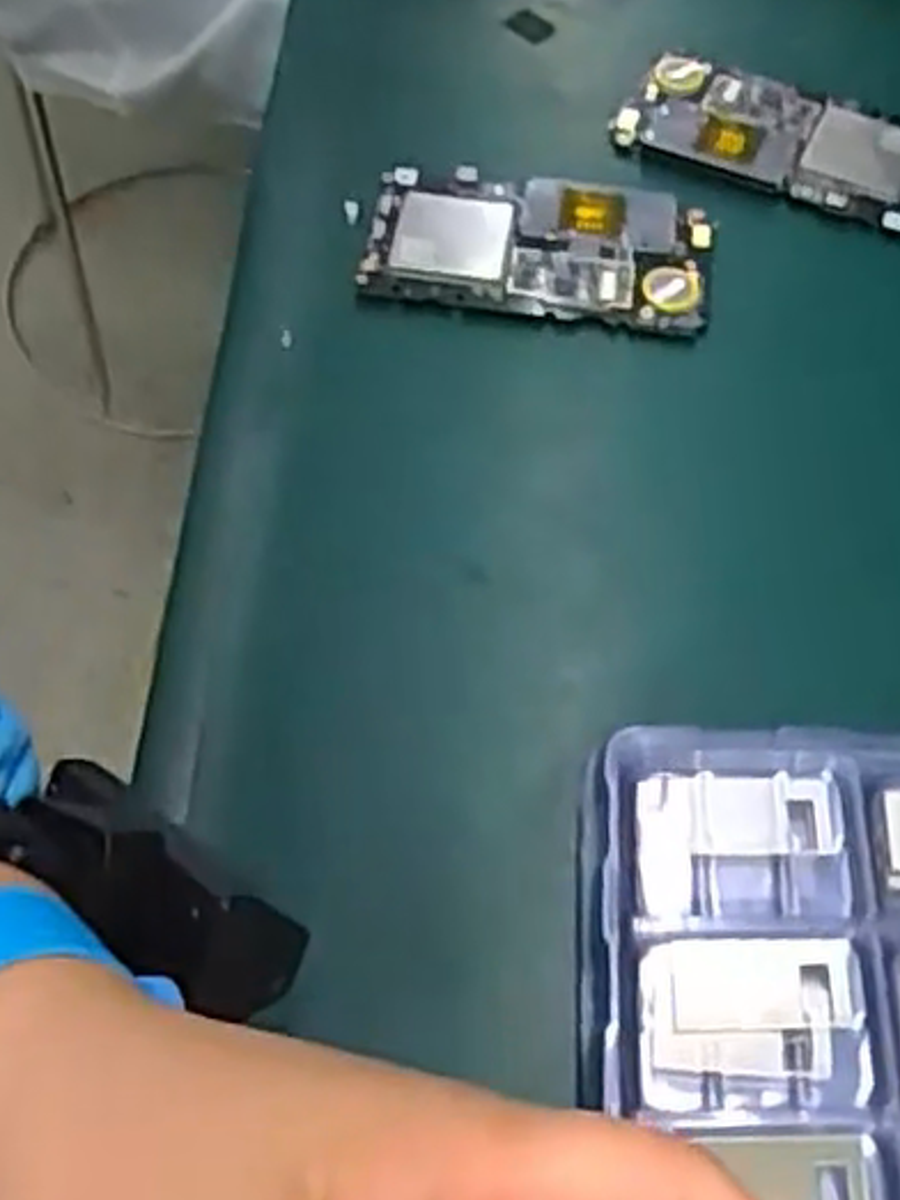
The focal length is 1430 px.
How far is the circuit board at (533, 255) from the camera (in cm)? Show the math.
Opposite edges: (368, 228), (708, 270)
Actual span ≈ 12.6 cm
Span in pixels = √((708 − 368)² + (270 − 228)²) = 343 px
Distance from the camera = focal length × actual span / span in pixels = 1430 × 12.6 / 343 = 52.5 cm
